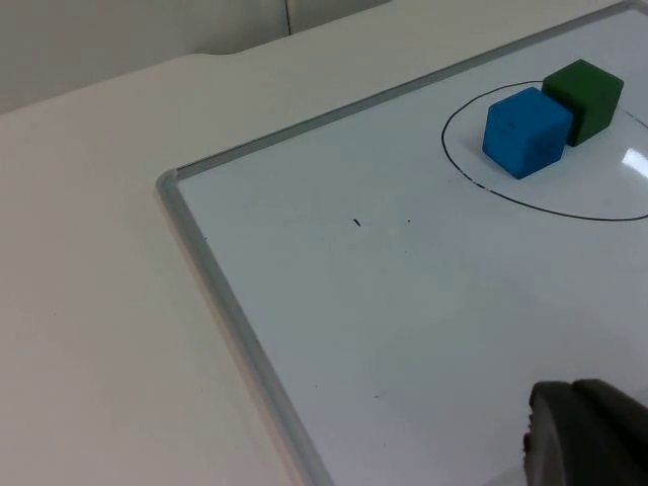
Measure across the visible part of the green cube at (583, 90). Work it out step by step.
Real size: about 6.6 cm
Edge pixels: (569, 64), (604, 127)
Apparent size = sqrt((604 - 569)^2 + (127 - 64)^2) = 72 px
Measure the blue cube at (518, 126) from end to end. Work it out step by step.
Real size: about 7.8 cm
Edge pixels: (491, 106), (559, 157)
Apparent size = sqrt((559 - 491)^2 + (157 - 106)^2) = 85 px
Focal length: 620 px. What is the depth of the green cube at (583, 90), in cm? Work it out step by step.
Distance from the camera = focal length * real size / apparent size = 620 * 6.6 / 72 = 56.8 cm
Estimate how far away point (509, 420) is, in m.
0.403
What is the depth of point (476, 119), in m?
0.607
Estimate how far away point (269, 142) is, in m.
0.606
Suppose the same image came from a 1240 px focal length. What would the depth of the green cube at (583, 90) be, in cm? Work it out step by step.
Distance from the camera = focal length * real size / apparent size = 1240 * 6.6 / 72 = 113.7 cm
